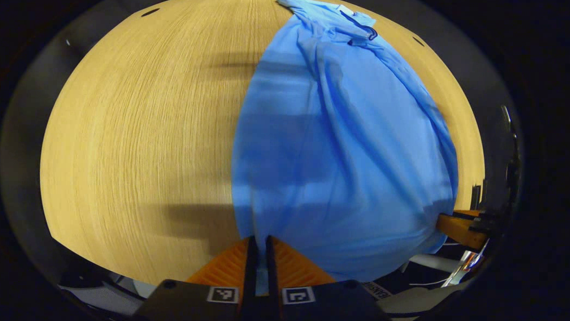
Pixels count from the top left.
I'm trying to tell which is farther from the camera, pixel x=270, y=221 or pixel x=406, y=128.

Pixel x=406, y=128

I'm trying to tell which is farther from the camera, pixel x=282, y=69 or pixel x=212, y=153.

Pixel x=282, y=69

How far does the camera sit from pixel x=272, y=129, in mm? Roughly is fine.

Approximately 145mm

Give the depth of pixel x=320, y=200 relative to the camera. [mm] Roughly is fine.

Approximately 141mm

What distance is pixel x=309, y=156 from the camera at, in mm? Roughly is fine.

Approximately 145mm

Checking: how far is pixel x=320, y=200 from pixel x=270, y=221, in mm? Roughly is fine.

Approximately 46mm

Next, the distance between pixel x=282, y=69 and pixel x=406, y=128. [mm] Roughly is fine.

Approximately 162mm

